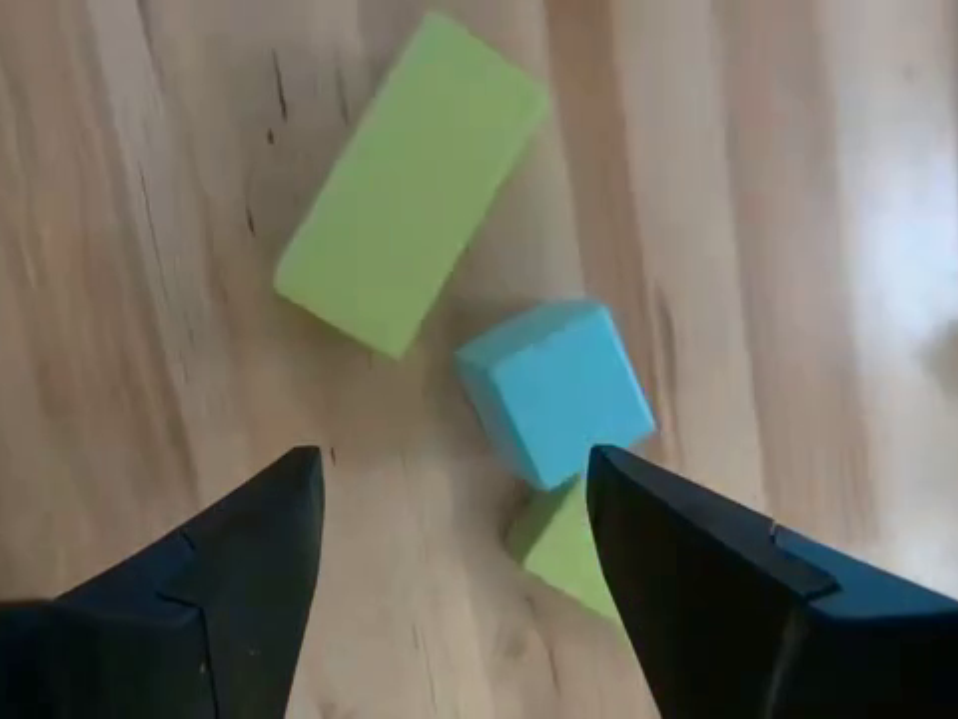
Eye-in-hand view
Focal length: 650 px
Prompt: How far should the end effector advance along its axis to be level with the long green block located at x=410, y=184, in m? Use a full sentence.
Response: In the pointing direction, the distance still to close between the jaws and the long green block located at x=410, y=184 is 0.03 meters.

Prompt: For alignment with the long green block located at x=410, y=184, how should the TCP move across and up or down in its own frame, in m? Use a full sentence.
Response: The in-plane displacement from the gripper axis to the long green block located at x=410, y=184 amounts to 0.01 meters left and 0.04 meters up.

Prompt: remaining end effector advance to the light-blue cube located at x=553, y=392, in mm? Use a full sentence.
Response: Along the tool axis, the light-blue cube located at x=553, y=392 sits beyond the tool tip by 26 millimeters.

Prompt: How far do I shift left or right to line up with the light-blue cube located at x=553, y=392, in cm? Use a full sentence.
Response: The lateral move that lines the hand up with the light-blue cube located at x=553, y=392 is 2 centimeters right.

